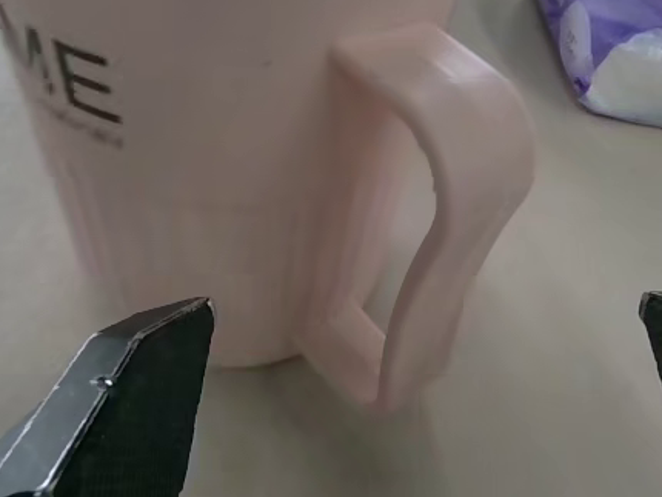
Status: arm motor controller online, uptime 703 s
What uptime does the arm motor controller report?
The arm motor controller reports an uptime of 703 s.

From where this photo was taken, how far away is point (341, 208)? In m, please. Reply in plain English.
Looks like 0.113m.

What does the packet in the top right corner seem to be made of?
Soft plastic film

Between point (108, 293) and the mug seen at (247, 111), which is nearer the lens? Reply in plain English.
The mug seen at (247, 111), I think.

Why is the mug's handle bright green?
It isn't green; it's pale pink.

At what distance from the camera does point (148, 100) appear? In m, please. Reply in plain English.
Looks like 0.089m.

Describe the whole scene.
A pink mug with dark lettering stands on a plain, light-coloured surface, its handle facing the right. Dark gripper fingers reach in from the lower left and the right edge, and part of a purple and white packet shows in the top right corner.

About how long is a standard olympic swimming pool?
An Olympic swimming pool is 50 metres long.

